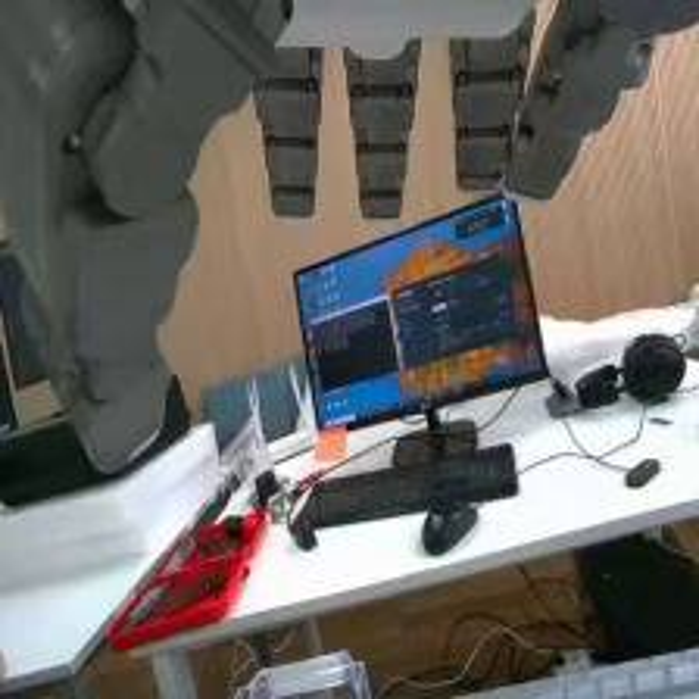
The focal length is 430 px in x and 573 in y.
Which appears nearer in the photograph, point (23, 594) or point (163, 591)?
point (163, 591)

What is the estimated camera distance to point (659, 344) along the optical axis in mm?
866

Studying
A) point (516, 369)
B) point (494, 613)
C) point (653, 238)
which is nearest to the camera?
point (516, 369)

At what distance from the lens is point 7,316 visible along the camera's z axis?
48.73 inches

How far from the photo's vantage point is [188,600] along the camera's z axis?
2.390ft

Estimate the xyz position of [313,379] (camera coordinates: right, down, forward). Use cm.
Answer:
(-10.1, 5.9, 107.2)

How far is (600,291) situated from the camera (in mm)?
2314

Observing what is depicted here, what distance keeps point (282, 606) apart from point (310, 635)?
938mm

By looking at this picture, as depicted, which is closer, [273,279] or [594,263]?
[594,263]

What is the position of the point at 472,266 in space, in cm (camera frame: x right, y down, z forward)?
(26.8, -13.8, 96.5)

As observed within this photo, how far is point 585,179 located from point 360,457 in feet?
6.24

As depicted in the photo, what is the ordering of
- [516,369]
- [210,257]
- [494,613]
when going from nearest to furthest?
[516,369], [494,613], [210,257]

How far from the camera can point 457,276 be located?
38.37 inches

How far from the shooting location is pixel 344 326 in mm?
1049

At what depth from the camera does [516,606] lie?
167.3 centimetres

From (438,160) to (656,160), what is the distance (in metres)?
1.15

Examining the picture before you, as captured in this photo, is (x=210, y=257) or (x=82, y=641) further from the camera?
(x=210, y=257)

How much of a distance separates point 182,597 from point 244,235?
222.2cm

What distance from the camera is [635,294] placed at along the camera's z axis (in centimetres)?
230.8

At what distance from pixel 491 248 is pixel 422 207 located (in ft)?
5.66

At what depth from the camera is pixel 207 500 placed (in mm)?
1236

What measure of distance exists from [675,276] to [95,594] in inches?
109.05

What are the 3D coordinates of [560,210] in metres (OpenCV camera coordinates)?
(1.111, -0.558, 2.294)
